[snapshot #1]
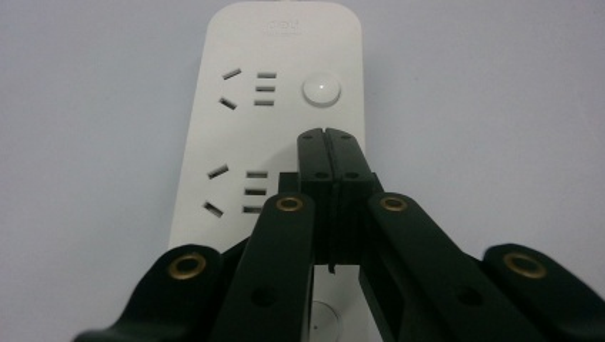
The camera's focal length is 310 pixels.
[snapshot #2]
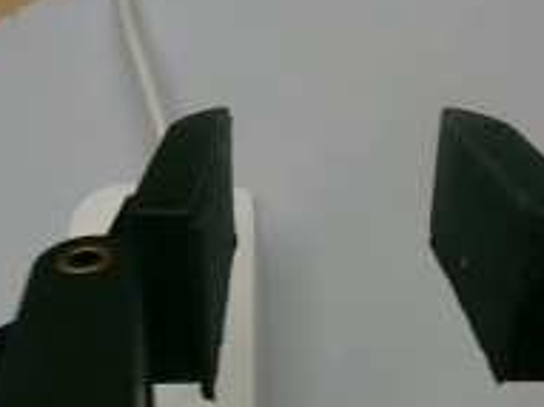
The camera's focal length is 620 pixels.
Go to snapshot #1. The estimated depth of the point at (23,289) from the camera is 13.4 centimeters.
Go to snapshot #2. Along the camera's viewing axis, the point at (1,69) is 32.2 centimeters out.
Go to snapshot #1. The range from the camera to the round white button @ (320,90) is 12.4 centimeters.
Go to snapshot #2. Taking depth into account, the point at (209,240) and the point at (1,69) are 28.0 centimeters apart.
